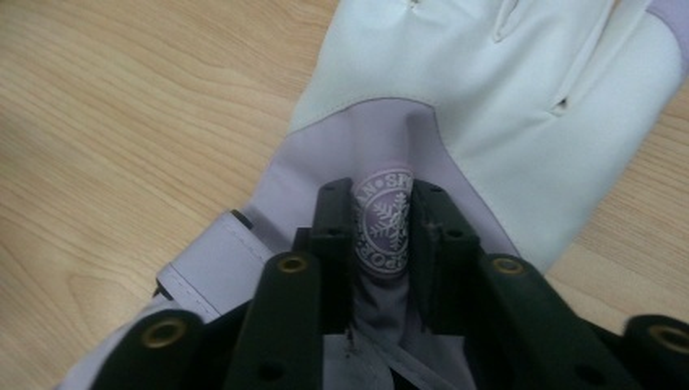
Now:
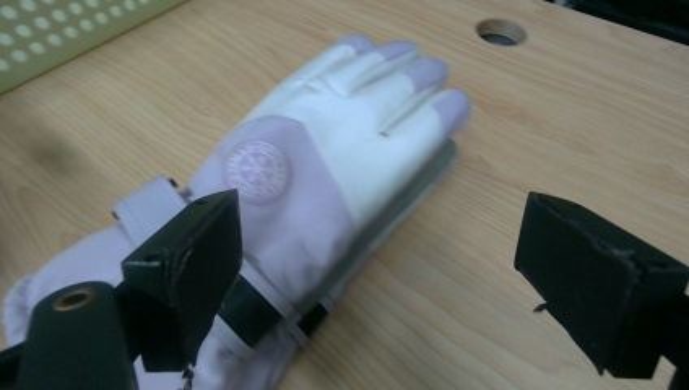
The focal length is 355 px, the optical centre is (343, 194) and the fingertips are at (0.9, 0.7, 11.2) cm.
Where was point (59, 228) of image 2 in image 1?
[60, 268]
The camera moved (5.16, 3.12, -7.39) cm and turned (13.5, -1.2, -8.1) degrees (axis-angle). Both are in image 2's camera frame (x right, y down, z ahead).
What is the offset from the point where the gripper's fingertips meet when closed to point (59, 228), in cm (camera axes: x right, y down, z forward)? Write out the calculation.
Match in image 1: (60, 268)
Lens distortion: small
With the camera's turn undone = (60, 268) rotated by (-13.5, 1.2, 8.1) degrees = (40, 315)
Disparity in y = 315 - 228 = 87 px
Pixels from centre = 315 - 194 = 121 px
Depth = (focal length · move down - pixels from centre · move ahead) / disparity = (355 · 3.12 - 121 · (-7.39)) / 87 = (1107.6 - (-894.19)) / 87 = 2001.79 / 87 = 23.0 cm
Right of the camera ≈ -18.7 cm
Down from the camera ≈ 2.2 cm
From the fingertips = (right, down, depth) - fingertips = (-18.7, 2.2, 23.0) - (0.9, 0.7, 11.2) = (-19.6, 1.5, 11.8) cm
Between the fingers? no
